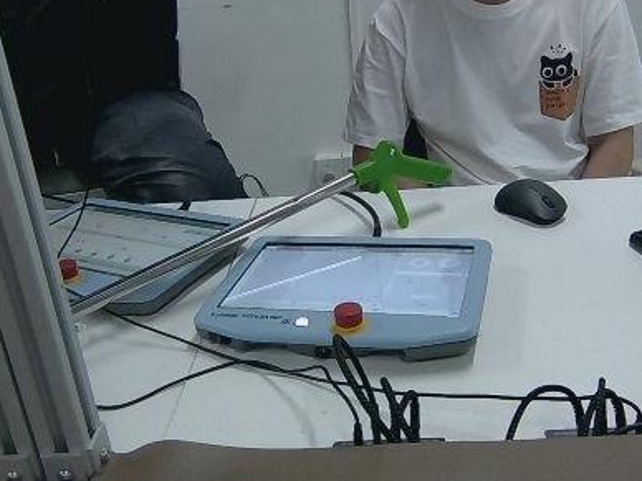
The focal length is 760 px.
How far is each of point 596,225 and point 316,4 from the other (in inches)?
57.73

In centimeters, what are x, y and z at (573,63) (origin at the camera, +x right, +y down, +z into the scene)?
(44.6, -31.3, 132.6)

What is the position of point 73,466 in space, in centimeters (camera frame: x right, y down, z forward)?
(-15.2, 14.0, 48.2)

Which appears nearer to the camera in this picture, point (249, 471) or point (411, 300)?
point (249, 471)

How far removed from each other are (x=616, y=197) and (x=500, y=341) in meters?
0.41

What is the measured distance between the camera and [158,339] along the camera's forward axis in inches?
33.14

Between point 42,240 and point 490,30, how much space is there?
42.16 inches

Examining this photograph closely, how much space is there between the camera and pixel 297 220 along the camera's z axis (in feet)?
3.54

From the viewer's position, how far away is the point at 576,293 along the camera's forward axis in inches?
33.17

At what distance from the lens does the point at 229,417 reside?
2.329ft

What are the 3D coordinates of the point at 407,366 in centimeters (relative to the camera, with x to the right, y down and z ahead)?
(8.5, 12.4, 74.7)

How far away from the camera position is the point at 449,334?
2.407 feet

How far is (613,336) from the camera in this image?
0.76m

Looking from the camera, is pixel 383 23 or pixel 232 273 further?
pixel 383 23

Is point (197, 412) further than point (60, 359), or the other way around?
point (197, 412)

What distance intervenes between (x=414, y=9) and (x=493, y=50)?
0.16 meters

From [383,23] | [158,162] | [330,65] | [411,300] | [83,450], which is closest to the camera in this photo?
[83,450]

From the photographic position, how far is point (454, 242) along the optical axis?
0.90 m

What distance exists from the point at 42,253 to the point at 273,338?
1.173 feet

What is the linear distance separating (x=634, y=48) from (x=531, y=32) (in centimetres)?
19.9

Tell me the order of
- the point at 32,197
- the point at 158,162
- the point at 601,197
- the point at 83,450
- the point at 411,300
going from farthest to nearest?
1. the point at 158,162
2. the point at 601,197
3. the point at 411,300
4. the point at 83,450
5. the point at 32,197

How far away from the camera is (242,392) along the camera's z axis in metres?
0.74

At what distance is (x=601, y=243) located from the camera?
942mm
